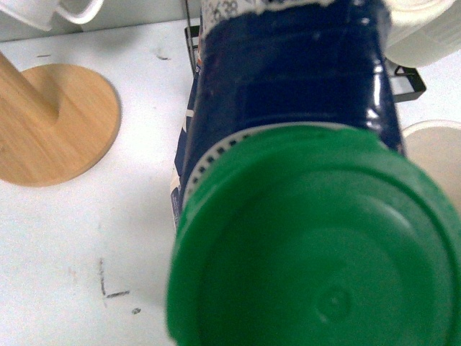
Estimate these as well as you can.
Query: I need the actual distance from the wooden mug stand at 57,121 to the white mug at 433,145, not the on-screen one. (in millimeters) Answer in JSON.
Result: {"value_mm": 312}
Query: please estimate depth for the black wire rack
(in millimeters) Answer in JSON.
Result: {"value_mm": 304}
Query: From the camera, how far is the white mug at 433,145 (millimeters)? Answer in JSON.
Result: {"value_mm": 204}
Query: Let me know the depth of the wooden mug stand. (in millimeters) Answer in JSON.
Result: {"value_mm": 262}
